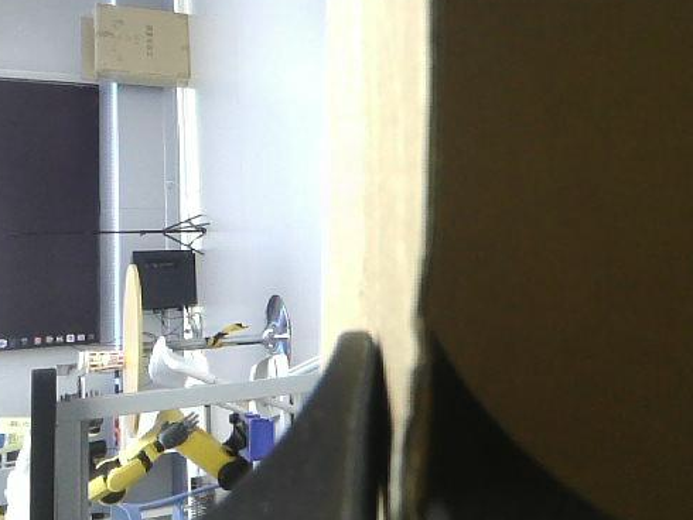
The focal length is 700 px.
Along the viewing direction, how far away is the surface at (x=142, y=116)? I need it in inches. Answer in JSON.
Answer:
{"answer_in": 155.8}
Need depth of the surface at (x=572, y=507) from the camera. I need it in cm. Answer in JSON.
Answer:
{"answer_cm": 6.8}
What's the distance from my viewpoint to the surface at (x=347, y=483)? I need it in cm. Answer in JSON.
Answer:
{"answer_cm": 7.5}
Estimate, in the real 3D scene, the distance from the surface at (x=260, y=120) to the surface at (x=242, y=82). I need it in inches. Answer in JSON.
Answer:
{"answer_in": 12.1}
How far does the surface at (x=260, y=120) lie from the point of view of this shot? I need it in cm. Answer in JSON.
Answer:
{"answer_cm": 284.2}
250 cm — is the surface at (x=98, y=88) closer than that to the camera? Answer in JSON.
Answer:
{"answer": false}
